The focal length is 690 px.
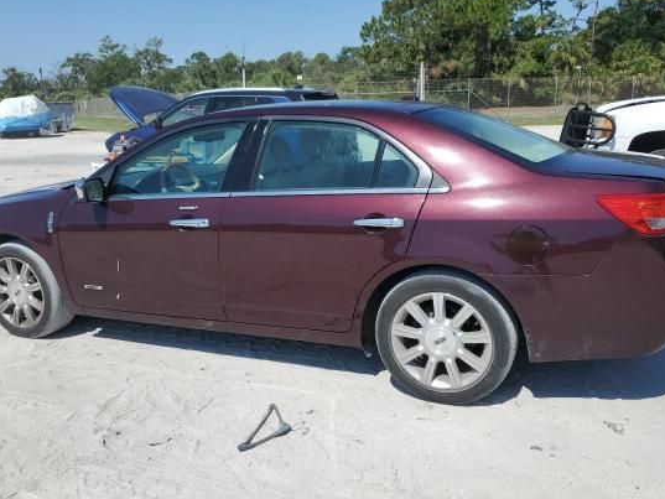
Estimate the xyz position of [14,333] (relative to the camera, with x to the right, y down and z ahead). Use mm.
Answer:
(-2285, 605, 4985)

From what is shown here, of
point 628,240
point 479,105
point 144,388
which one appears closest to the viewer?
point 628,240

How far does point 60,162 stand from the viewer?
18656 mm

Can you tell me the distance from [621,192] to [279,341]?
2.40 metres

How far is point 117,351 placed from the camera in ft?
15.4

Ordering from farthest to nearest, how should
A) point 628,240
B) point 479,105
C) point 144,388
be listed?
point 479,105 → point 144,388 → point 628,240

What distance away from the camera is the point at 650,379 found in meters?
3.94

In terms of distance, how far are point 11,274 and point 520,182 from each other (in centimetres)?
354

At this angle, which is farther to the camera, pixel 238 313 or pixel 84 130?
pixel 84 130

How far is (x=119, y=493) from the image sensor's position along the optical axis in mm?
2995

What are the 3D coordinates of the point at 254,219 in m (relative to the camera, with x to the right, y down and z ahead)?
(-0.44, -0.17, 3.95)

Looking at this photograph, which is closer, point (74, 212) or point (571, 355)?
point (571, 355)

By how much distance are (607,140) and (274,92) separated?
205 inches

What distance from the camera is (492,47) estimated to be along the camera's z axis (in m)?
47.8

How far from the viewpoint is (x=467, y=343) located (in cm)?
357

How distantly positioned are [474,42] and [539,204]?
4525cm

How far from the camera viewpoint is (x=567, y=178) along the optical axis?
3.40 m

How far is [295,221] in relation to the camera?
3.84 m

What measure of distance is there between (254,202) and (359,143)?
2.28ft

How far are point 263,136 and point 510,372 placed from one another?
2013 millimetres

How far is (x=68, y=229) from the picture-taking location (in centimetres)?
458

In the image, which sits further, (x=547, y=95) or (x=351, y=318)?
(x=547, y=95)

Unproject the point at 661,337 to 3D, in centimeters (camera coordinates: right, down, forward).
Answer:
(159, 43, 335)
